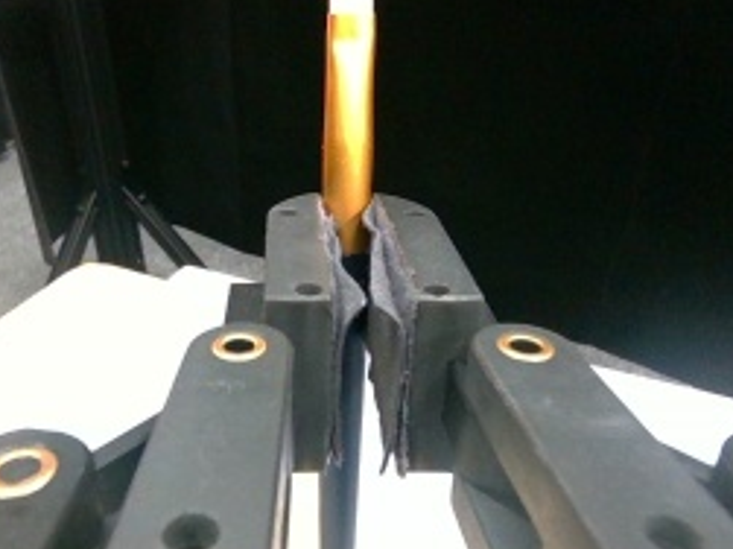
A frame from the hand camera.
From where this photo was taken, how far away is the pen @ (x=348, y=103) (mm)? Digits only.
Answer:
103
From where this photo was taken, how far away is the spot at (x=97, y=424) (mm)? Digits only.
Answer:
315
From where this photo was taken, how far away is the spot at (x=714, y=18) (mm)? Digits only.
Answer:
795
